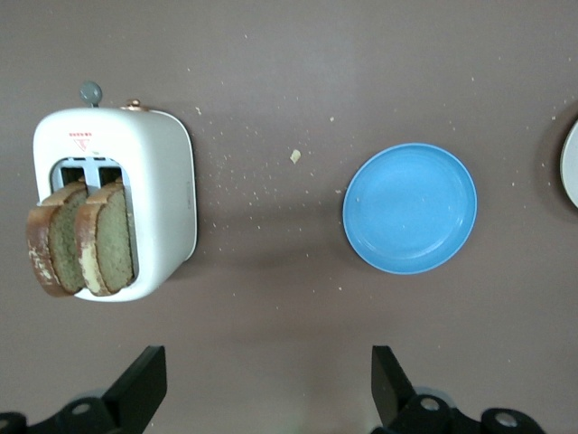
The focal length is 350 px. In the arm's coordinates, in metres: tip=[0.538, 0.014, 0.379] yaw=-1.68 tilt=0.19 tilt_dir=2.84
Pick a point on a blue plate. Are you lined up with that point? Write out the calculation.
Blue plate: at (410, 205)
Where the gripper would land: (293, 192)
Gap right in the image ≈ 0.177 m
Gap up in the image ≈ -0.022 m
Image right, in the arm's axes = (cos(yaw), sin(yaw)) = (cos(-1.68), sin(-1.68)) = (-0.109, -0.994)
Image up, in the arm's axes = (-sin(yaw), cos(yaw)) = (0.994, -0.109)
Move = gap right * image right + gap up * image up = 0.177 * (-0.109, -0.994) + (-0.022) * (0.994, -0.109) = (-0.041, -0.174) m
Goal = tip + move = (0.538, 0.014) + (-0.041, -0.174) = (0.497, -0.160) m
Distance to move = sqrt((-0.041)^2 + (-0.174)^2) = 0.179 m
Lined up (within 0.02 m)? 0.179 >= 0.02, so no
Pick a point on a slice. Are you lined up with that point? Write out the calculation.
Slice: at (52, 253)
Where the gripper would land: (293, 192)
Gap right in the image ≈ -0.221 m
Gap up in the image ≈ -0.009 m
Image right, in the arm's axes = (cos(yaw), sin(yaw)) = (cos(-1.68), sin(-1.68)) = (-0.109, -0.994)
Image up, in the arm's axes = (-sin(yaw), cos(yaw)) = (0.994, -0.109)
Move = gap right * image right + gap up * image up = -0.221 * (-0.109, -0.994) + (-0.009) * (0.994, -0.109) = (0.015, 0.221) m
Goal = tip + move = (0.538, 0.014) + (0.015, 0.221) = (0.553, 0.235) m
Distance to move = sqrt(0.015^2 + 0.221^2) = 0.222 m
Lined up (within 0.02 m)? 0.222 >= 0.02, so no
